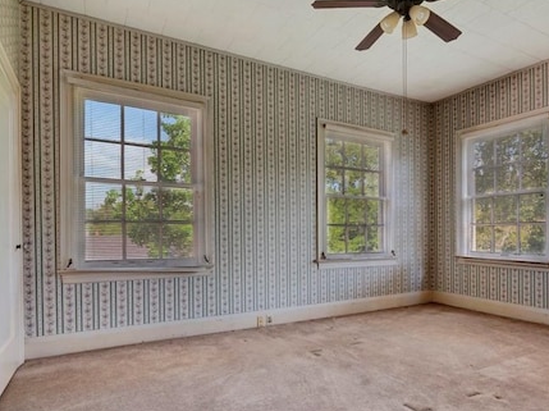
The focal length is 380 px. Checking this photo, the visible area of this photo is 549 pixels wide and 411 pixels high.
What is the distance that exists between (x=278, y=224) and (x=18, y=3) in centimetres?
280

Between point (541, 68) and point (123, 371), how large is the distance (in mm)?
4851

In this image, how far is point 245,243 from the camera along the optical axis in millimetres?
3854

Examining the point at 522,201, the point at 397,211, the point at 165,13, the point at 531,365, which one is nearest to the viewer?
the point at 531,365

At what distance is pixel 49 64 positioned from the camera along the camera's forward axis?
324cm

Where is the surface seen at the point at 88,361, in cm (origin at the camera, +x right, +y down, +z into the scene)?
(-139, 119, 294)

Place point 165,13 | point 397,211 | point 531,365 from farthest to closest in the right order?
point 397,211
point 165,13
point 531,365

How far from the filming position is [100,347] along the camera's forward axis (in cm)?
323

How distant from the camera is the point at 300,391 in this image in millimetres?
2285

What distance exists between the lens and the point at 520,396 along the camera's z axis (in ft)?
6.86

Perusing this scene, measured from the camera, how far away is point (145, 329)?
341cm

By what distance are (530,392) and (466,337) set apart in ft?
3.91

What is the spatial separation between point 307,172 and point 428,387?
256cm

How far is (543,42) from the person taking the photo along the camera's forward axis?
11.2 feet

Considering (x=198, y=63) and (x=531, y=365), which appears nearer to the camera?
(x=531, y=365)

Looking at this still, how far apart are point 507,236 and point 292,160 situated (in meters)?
2.67

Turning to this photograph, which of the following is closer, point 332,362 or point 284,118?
point 332,362

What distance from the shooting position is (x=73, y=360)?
297 cm

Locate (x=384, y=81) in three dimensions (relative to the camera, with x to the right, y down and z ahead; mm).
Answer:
(1321, -1462, 4407)

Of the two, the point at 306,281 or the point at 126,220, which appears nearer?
the point at 126,220

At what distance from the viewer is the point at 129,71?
138 inches

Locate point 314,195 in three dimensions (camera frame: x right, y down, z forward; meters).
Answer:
(0.47, -0.11, 4.26)

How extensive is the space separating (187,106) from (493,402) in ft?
11.1
